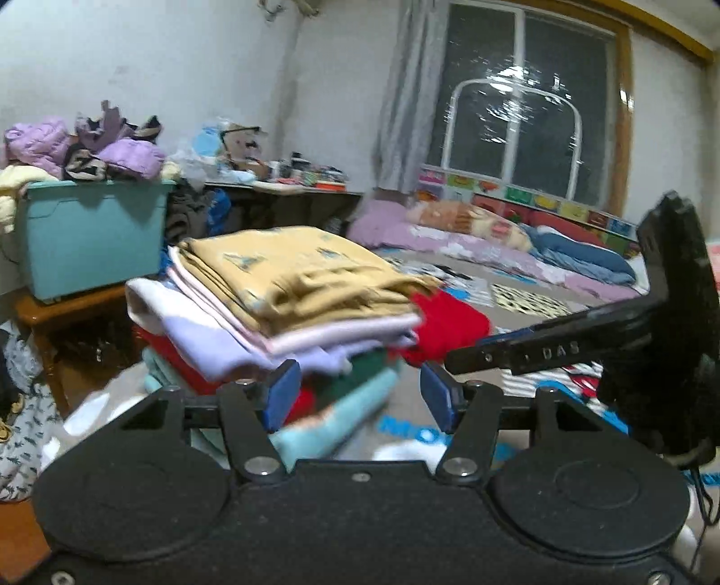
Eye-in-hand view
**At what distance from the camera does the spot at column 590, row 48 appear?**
Looks like 1.33 metres.

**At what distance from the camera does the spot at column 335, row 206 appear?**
Looks like 1.96 metres.

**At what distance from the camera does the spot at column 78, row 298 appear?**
Looks like 0.60 metres.

